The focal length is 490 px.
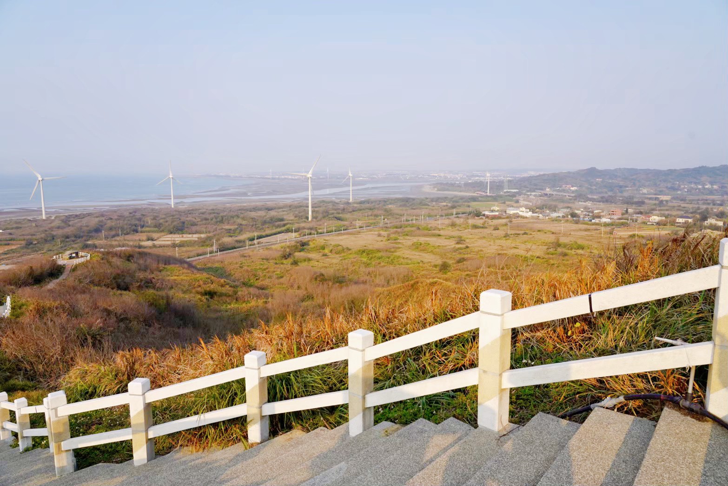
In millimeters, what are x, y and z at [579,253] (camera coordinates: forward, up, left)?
(26000, -560, -11546)

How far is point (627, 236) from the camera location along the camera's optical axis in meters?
12.2

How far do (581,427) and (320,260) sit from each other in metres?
40.5

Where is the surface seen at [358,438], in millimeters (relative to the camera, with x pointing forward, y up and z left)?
(4324, -1746, 48)

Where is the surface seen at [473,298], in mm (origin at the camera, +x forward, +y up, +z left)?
(7469, -855, -1678)

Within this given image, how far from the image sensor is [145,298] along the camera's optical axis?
2188cm

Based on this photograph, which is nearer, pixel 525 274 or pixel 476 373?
pixel 476 373

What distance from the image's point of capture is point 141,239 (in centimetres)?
6606

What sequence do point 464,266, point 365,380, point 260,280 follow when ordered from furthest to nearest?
point 260,280
point 464,266
point 365,380

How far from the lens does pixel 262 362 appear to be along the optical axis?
4.84 m

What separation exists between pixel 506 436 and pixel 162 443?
15.1ft

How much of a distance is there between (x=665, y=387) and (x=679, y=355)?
1338 millimetres

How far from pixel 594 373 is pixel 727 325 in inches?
32.5

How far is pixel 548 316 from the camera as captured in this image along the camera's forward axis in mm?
3297

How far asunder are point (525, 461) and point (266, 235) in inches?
2631

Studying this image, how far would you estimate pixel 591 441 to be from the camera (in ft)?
10.6

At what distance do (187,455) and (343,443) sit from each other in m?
2.31

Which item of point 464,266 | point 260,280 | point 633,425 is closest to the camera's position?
point 633,425

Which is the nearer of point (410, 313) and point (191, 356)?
point (410, 313)

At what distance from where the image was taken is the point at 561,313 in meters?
3.30

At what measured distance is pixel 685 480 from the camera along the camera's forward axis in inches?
104

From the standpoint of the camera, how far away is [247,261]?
44.7 metres

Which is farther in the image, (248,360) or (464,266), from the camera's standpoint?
(464,266)
